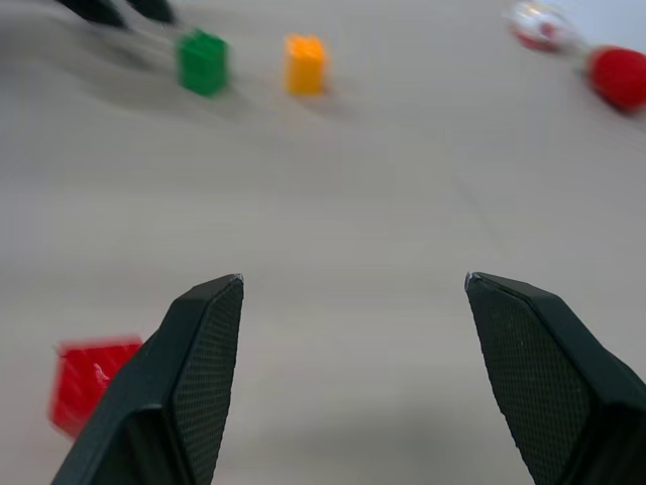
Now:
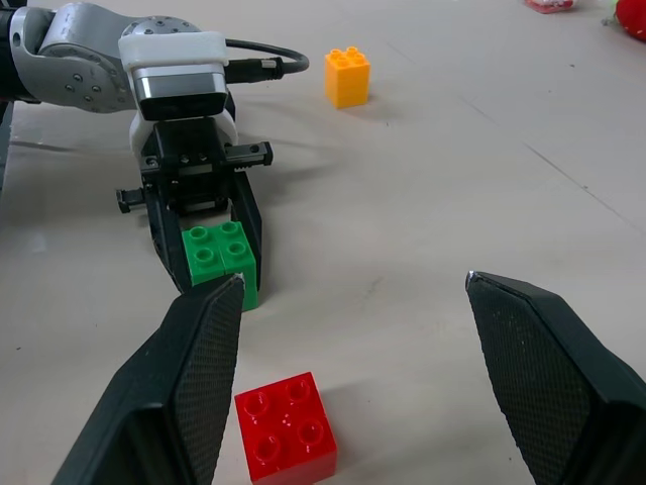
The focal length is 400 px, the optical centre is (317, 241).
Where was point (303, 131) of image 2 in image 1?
[246, 110]
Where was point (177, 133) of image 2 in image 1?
moved
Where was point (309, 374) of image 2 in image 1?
hidden
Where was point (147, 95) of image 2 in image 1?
moved
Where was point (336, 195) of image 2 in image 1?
[254, 181]
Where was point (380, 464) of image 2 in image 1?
hidden
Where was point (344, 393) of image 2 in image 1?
hidden
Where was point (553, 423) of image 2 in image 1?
on the gripper
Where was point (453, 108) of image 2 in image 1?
[402, 120]
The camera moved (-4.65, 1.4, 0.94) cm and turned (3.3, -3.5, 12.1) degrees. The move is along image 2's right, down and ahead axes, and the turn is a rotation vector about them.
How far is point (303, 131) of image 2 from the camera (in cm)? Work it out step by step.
In image 1: (246, 110)
Lens distortion: small
Without the rotation = (246, 110) rotated by (-3.3, 3.5, -12.1) degrees = (249, 151)
Disparity in x = 249 − 303 = -54 px
Pixels from centre = 249 − 317 = -68 px
Depth = (focal length × move right − pixels from centre × move ahead) / disparity = (400 × (-4.65) − (-68) × 0.94) / (-54) = (-1860 − (-63.92)) / (-54) = -1796.08 / (-54) = 33.3 cm
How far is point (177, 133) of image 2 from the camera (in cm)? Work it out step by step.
In image 1: it moved, so can't triangulate
Depth by eye ≈ 22.6 cm
